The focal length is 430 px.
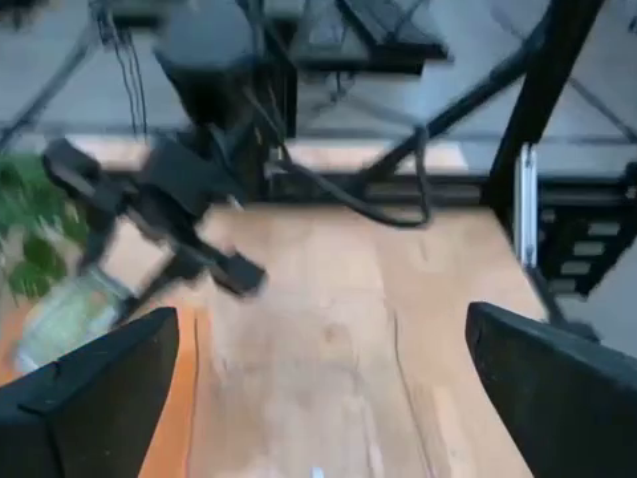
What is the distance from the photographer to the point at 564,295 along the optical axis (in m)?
0.778

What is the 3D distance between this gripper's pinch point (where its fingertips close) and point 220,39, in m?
0.235

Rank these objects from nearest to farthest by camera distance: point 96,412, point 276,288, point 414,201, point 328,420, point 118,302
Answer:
point 96,412
point 118,302
point 328,420
point 276,288
point 414,201

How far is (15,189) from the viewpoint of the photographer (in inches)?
17.46

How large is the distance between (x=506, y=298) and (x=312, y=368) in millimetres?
256

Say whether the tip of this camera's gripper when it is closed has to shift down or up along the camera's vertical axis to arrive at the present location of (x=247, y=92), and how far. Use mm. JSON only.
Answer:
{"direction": "up", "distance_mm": 124}

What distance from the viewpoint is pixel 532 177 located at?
60.0 cm

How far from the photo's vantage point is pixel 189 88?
0.904 ft

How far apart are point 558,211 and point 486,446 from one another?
1.334ft

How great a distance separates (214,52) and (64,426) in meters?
0.260

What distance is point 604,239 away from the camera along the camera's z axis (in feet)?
2.291

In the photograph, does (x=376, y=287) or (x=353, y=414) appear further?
(x=376, y=287)

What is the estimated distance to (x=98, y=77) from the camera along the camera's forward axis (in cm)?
282.1

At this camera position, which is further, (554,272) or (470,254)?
(554,272)

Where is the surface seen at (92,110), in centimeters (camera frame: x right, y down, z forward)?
(-137.0, -77.6, 249.0)

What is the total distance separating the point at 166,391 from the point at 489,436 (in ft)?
1.299

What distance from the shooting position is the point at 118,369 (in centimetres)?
7.3

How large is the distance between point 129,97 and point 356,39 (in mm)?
2140

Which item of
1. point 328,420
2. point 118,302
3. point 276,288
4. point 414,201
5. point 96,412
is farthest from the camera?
point 414,201

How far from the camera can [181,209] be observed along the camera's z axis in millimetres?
306

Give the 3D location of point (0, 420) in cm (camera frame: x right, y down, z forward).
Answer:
(-4.1, 2.4, 5.2)

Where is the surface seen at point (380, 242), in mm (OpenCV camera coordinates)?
(83, 5, 596)

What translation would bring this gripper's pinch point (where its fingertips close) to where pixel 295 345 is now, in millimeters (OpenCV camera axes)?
(-26, 95, 354)

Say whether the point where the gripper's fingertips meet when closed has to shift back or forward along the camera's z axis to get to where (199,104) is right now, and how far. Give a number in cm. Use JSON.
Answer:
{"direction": "forward", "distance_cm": 17.9}

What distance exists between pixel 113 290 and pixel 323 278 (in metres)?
0.288

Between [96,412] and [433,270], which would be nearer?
[96,412]

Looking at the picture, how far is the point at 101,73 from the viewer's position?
2.850 m
